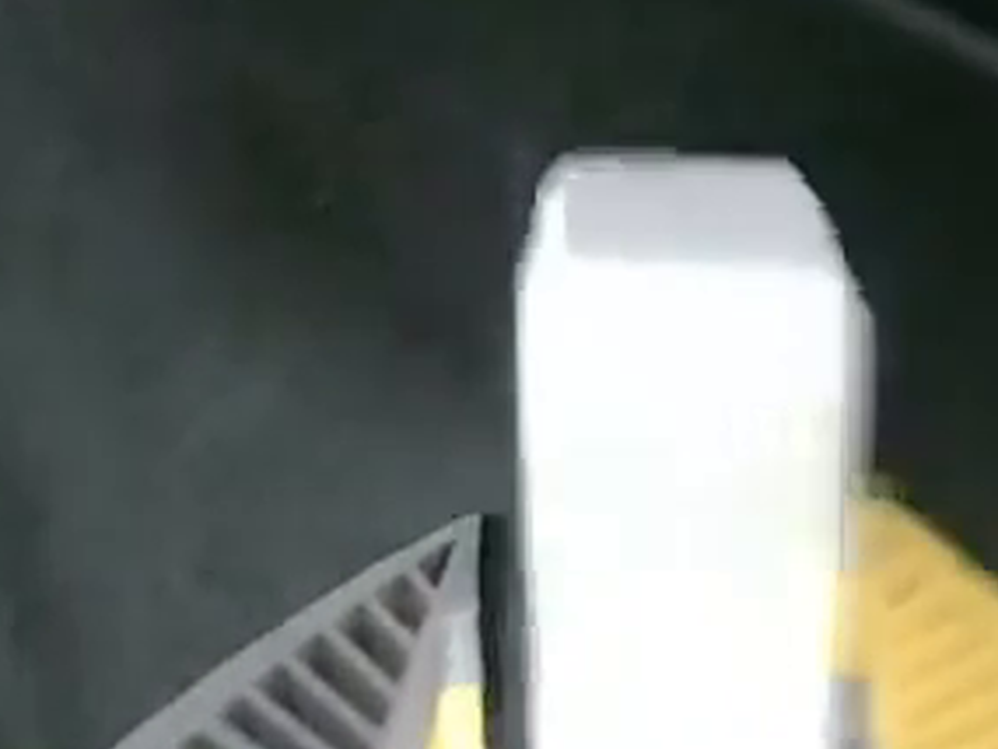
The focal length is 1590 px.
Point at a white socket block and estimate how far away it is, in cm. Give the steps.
Location: (695, 327)
Endpoints: (527, 549), (845, 549)
Span in the image = 845 - 527 = 318 px
True span ~ 2.3 cm
Distance from the camera = focal length * true span / span in the image = 1590 * 2.3 / 318 = 11.5 cm
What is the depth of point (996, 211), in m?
0.13
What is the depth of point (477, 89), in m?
0.12
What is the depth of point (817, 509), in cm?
11.1
